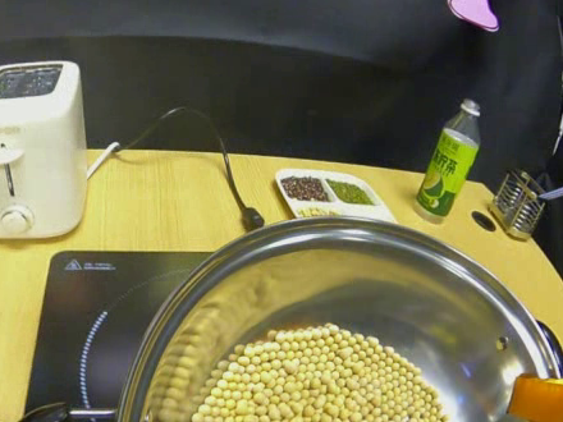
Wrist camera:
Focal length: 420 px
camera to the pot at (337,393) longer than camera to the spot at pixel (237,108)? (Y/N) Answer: N
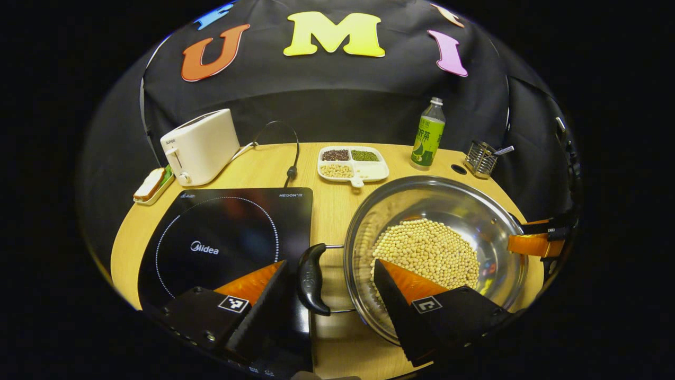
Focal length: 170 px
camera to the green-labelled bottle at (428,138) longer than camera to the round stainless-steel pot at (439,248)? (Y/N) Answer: Y
